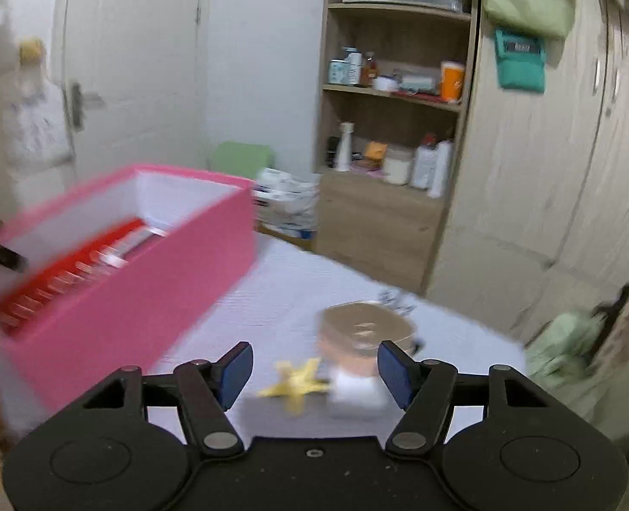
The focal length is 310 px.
[request] Range to the surface at (317, 476)? Answer in a sentence.
[reply] In camera coordinates, the surface at (317, 476) has a depth of 0.046 m.
[request] depth from camera for the tan lidded container at (367, 329)
Answer in a sentence.
[reply] From the viewpoint of this photo, the tan lidded container at (367, 329) is 0.247 m away.
[request] How far off is the tan lidded container at (367, 329) from the yellow star at (298, 380)? Reply in plain English.
[reply] Straight-line distance, the yellow star at (298, 380) to the tan lidded container at (367, 329): 0.069 m.
[request] Which one's nearer, the pink box at (125, 297) or the surface at (105, 268)? Answer in a sentence.
[reply] Of the pink box at (125, 297) and the surface at (105, 268), the camera is closer to the pink box at (125, 297).
[request] For this image, determine the depth of the yellow star at (298, 380). Answer in a sentence.
[reply] The estimated depth of the yellow star at (298, 380) from the camera is 0.243 m.
[request] Does the surface at (370, 240) lie farther from the camera than the surface at (553, 247)? Answer yes or no.
[reply] Yes.
